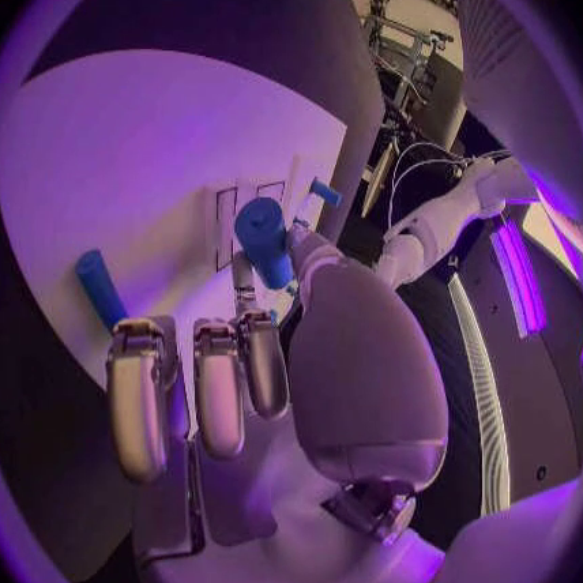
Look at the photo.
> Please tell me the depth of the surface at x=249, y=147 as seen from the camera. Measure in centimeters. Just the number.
12.5
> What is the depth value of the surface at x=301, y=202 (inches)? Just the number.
9.6
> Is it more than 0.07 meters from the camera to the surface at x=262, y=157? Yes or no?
yes
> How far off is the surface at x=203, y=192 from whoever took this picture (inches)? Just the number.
4.3
